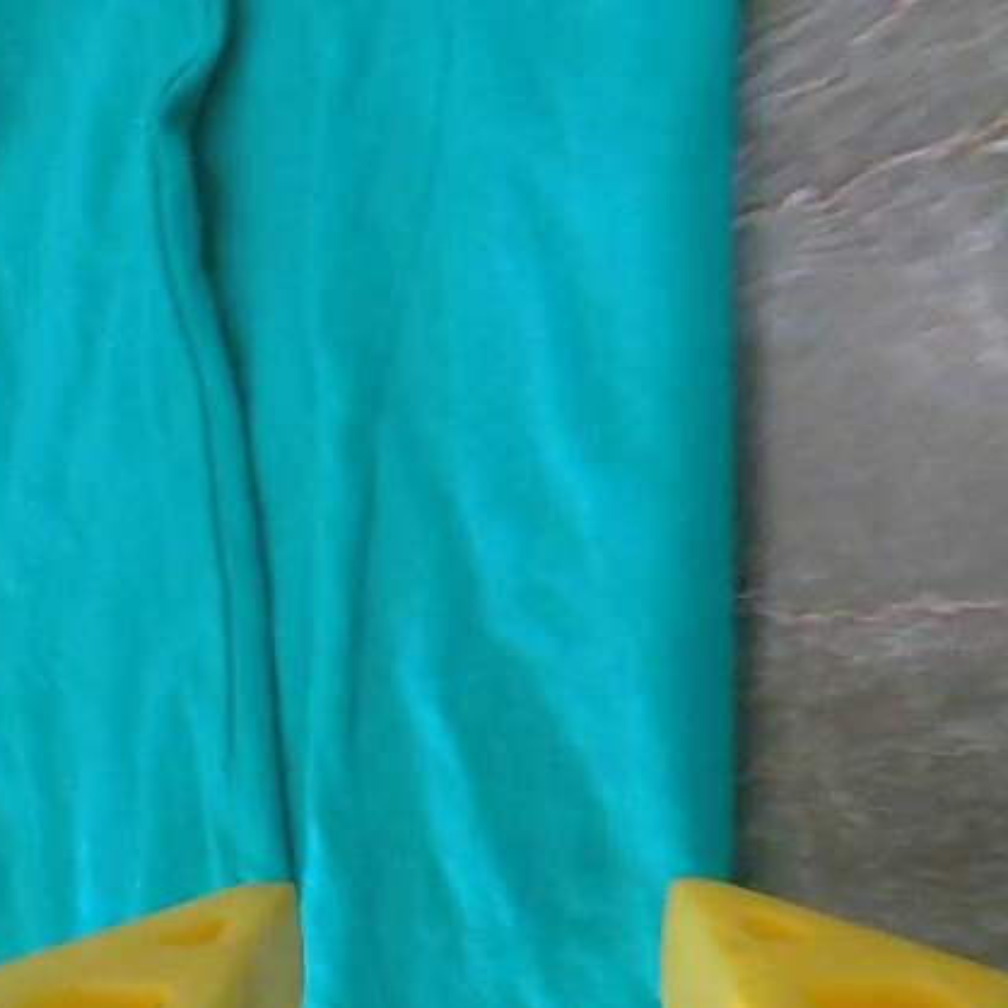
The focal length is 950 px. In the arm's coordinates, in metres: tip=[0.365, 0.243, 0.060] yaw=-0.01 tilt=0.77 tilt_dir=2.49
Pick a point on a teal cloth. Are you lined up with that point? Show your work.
Teal cloth: at (300, 324)
Going straight down, the gripper lands at: (648, 840)
Offset right in the image ≈ -0.064 m
Offset up in the image ≈ 0.075 m
Image right, in the arm's axes = (cos(yaw), sin(yaw)) = (cos(-0.01), sin(-0.01)) = (1.000, -0.010)
Image up, in the arm's axes = (-sin(yaw), cos(yaw)) = (0.010, 1.000)
Move = offset right × image right + offset up × image up = -0.064 × (1.000, -0.010) + 0.075 × (0.010, 1.000) = (-0.063, 0.076) m
Goal = tip + move = (0.365, 0.243) + (-0.063, 0.076) = (0.302, 0.319) m
Length of the move = √((-0.063)² + 0.076²) = 0.099 m
Lined up (within 0.02 m)? 0.099 ≥ 0.02, so no
